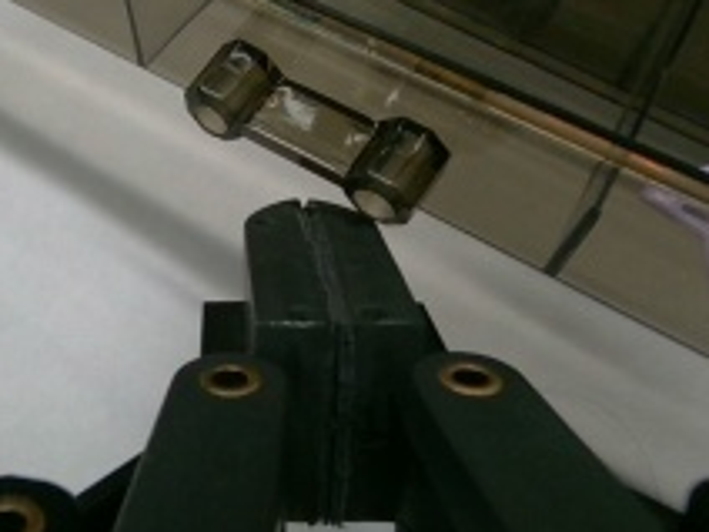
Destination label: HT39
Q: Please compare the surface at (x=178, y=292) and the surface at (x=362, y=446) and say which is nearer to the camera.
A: The surface at (x=362, y=446)
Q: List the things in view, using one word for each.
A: Gripper, handle, container, surface
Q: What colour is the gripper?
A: The gripper is black.
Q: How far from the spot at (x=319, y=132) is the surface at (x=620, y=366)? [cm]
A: 7.8 cm
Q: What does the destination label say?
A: HT39
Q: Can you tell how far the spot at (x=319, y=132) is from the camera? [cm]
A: 9.1 cm
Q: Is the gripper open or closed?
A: It's closed.
